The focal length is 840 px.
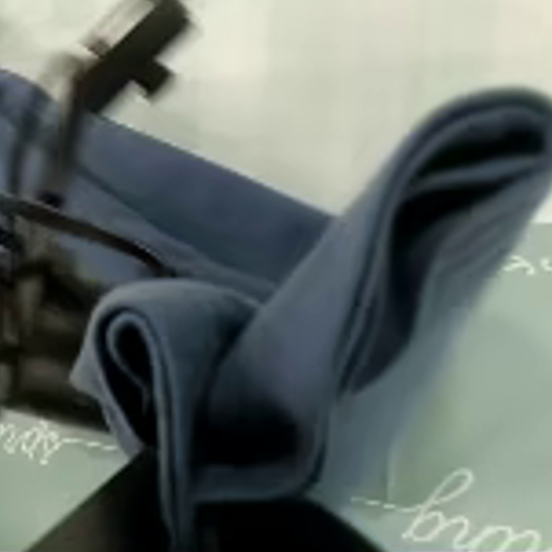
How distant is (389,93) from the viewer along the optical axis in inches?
16.50

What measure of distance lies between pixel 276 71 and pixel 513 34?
0.119 meters

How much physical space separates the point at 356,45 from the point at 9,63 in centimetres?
24.1

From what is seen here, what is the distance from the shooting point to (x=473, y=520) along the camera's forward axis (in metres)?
0.389

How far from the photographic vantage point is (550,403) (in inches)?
14.90

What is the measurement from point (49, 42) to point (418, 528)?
36.0cm

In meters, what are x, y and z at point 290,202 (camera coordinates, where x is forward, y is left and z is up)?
(0.429, -0.007, 0.037)

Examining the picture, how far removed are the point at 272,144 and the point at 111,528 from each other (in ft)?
1.086

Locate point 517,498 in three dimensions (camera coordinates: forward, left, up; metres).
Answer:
(0.383, -0.106, -0.099)

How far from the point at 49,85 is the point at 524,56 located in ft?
0.928

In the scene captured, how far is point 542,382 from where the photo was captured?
1.247ft

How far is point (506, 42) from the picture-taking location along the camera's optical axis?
39.5cm

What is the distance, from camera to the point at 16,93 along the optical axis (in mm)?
510

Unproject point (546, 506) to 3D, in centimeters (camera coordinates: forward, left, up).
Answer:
(37.9, -11.7, -10.0)

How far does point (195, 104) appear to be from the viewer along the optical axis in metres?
0.470

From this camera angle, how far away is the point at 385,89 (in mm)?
420

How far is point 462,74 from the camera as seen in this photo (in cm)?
40.4

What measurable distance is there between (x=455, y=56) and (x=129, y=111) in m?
0.188
